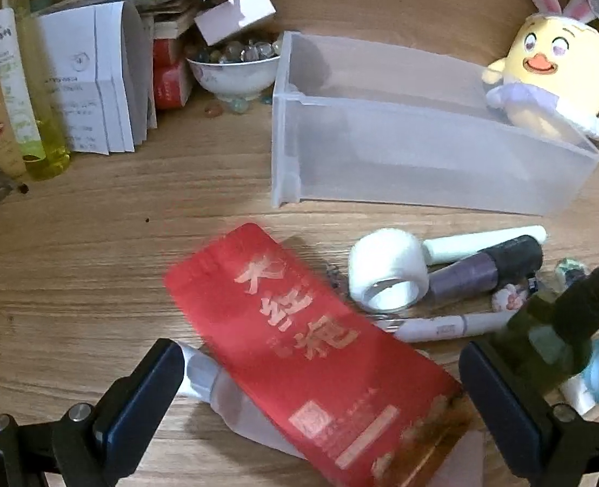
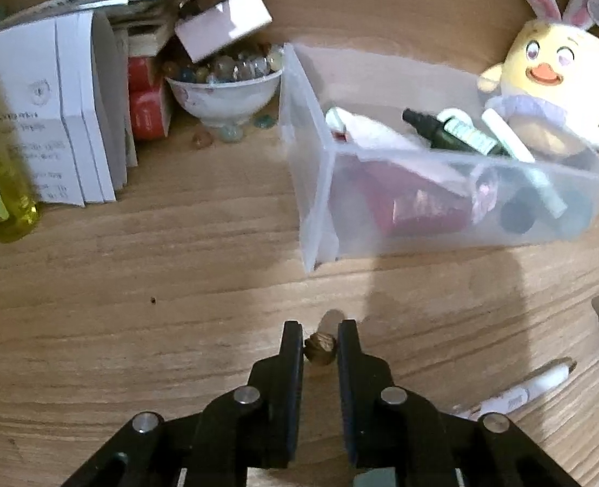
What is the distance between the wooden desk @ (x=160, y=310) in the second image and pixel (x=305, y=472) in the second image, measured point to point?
104 mm.
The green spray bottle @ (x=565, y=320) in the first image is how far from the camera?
90 mm.
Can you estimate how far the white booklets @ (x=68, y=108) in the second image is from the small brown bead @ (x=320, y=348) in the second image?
190 mm.
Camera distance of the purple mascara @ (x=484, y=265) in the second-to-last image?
160 mm.
